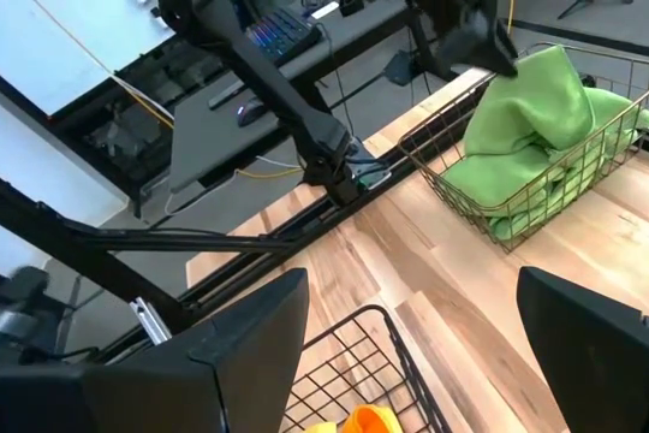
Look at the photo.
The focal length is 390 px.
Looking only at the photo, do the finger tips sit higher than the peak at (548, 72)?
No.
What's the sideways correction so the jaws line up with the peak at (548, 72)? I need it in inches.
Right 6.9 in.
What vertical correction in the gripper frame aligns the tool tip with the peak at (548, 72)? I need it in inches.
Up 2.2 in.
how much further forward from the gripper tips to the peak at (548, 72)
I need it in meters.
Around 0.364 m.
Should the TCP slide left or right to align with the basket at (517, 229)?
Right.
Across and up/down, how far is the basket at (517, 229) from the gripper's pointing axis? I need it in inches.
Right 6.8 in, down 5.5 in.
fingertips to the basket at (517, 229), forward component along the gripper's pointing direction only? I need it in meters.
Around 0.389 m.
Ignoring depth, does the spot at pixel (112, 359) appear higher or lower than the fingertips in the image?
Lower.
